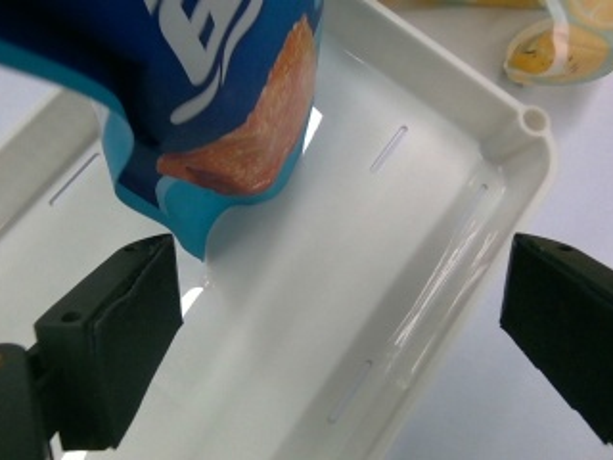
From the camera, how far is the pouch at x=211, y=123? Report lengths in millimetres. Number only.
106
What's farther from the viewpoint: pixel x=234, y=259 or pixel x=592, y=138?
pixel x=592, y=138
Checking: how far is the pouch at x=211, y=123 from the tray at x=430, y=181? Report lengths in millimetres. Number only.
151
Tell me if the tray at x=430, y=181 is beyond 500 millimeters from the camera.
No.
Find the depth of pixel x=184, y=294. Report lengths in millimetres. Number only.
201
